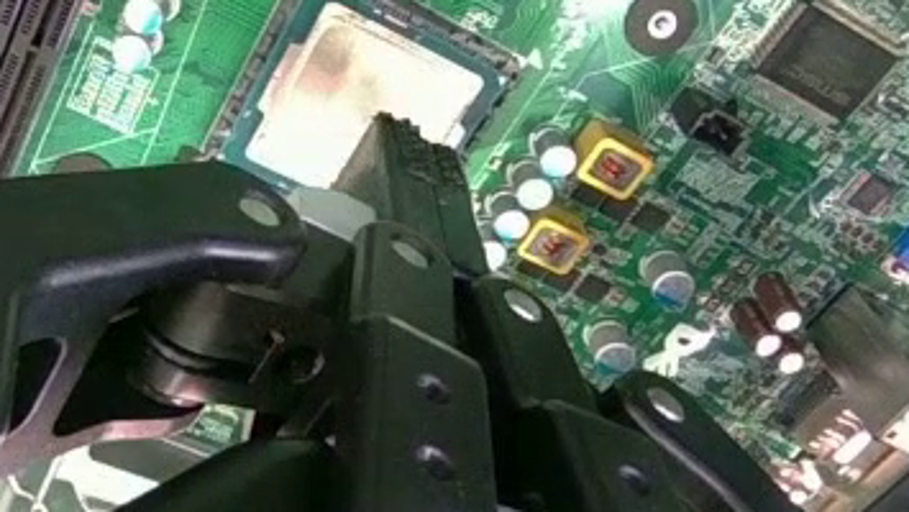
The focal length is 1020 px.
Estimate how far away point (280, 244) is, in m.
0.110
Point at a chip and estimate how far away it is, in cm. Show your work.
Position in the image: (830, 65)
Edges: (803, 101), (851, 26)
Apparent size = √((851 - 803)² + (101 - 26)²) = 89 px
True size ≈ 1.4 cm
Distance from the camera = focal length × true size / apparent size = 1020 × 1.4 / 89 = 16.0 cm
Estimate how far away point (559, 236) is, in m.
0.186
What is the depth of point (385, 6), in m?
0.168
